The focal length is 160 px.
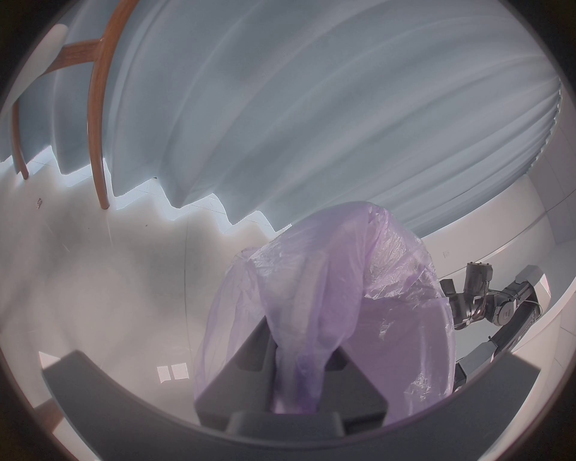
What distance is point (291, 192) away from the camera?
2.004 feet

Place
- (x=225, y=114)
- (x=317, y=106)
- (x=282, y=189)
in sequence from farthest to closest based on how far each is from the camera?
(x=282, y=189), (x=317, y=106), (x=225, y=114)

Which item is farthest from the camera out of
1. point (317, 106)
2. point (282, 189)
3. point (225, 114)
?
point (282, 189)

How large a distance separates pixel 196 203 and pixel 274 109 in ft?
1.301

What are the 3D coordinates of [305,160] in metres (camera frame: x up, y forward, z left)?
(0.194, 0.400, -0.045)

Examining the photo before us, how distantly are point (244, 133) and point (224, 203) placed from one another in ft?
0.907

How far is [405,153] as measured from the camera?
1.326 ft

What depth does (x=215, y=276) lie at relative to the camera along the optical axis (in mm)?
450

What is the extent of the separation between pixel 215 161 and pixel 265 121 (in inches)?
6.10

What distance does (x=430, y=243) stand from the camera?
1.510m

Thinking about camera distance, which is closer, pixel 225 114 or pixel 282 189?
pixel 225 114

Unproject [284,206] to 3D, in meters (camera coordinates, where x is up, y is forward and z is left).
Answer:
(0.112, 0.668, 0.021)

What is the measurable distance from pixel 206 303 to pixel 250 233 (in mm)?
333

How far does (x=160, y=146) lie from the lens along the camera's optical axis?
0.926 ft

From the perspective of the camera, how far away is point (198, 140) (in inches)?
10.32

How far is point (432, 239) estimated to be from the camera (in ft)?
4.917

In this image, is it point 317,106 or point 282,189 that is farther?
point 282,189

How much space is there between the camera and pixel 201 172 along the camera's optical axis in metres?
0.319

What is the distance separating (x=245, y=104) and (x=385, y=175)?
536 millimetres

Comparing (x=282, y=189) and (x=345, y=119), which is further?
(x=282, y=189)

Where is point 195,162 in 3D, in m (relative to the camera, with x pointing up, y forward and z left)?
(0.153, 0.294, 0.207)

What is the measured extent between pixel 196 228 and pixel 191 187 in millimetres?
160

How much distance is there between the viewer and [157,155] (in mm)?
299
